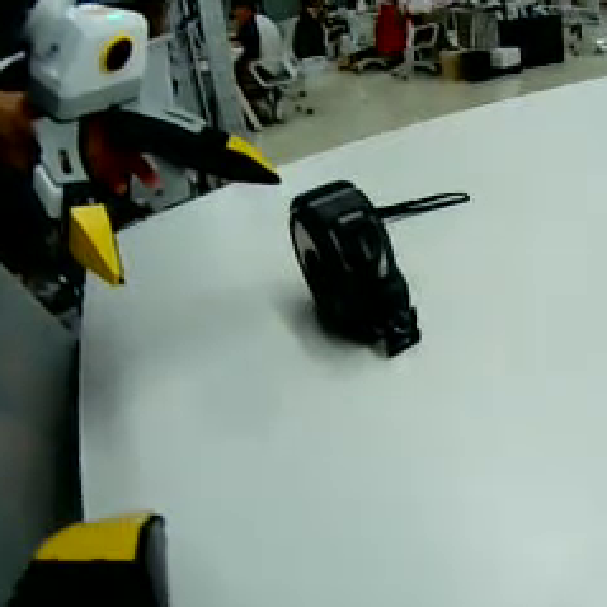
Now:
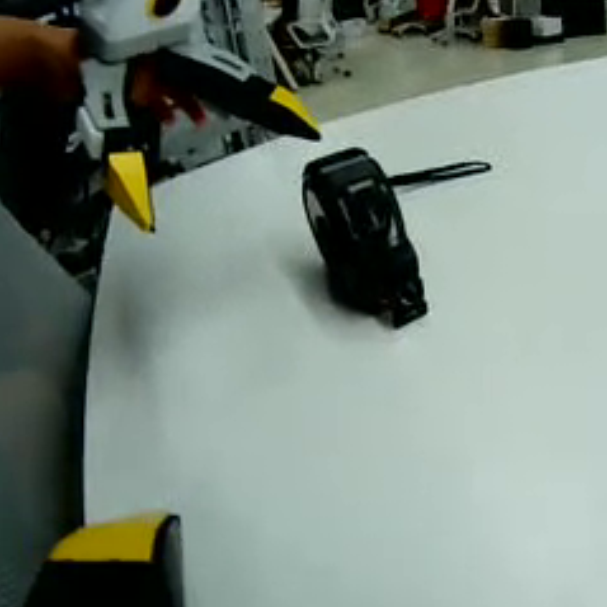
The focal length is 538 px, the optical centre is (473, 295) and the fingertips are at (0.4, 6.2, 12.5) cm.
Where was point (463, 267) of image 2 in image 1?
[451, 295]
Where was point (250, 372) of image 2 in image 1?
[244, 406]
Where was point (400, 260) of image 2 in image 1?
[389, 289]
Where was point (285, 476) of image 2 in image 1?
[287, 506]
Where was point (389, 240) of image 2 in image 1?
[379, 270]
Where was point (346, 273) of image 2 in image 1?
[336, 304]
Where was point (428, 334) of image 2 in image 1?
[420, 360]
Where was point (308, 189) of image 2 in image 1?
[297, 222]
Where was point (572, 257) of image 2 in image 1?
[556, 280]
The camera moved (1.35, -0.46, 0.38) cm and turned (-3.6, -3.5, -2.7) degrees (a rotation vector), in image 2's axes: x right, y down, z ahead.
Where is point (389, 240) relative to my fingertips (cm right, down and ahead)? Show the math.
Match in image 1: (379, 270)
Lens distortion: small
With the camera's turn undone = (379, 270) rotated by (3.6, 3.5, 2.7) degrees = (414, 233)
Shift in x = 414 - 389 = 25 px
Pixels from centre = 414 - 473 = -59 px
Depth = (focal length * move right - pixels from centre * move ahead) / shift = (538 * 1.35 - (-59) * 0.38) / 25 = (726.3 - (-22.42)) / 25 = 748.72 / 25 = 29.9 cm
Right of the camera = (x - centre x) * depth / focal length = (389 - 473) * 29.9 / 538 = -4.7 cm
Down from the camera = (y - centre y) * depth / focal length = (240 - 295) * 29.9 / 538 = -3.1 cm
Offset = (right, down, depth) - fingertips = (-4.7, -3.1, 29.9) - (0.4, 6.2, 12.5) = (-5.1, -9.3, 17.4) cm
Is that point where the fingertips would close? no
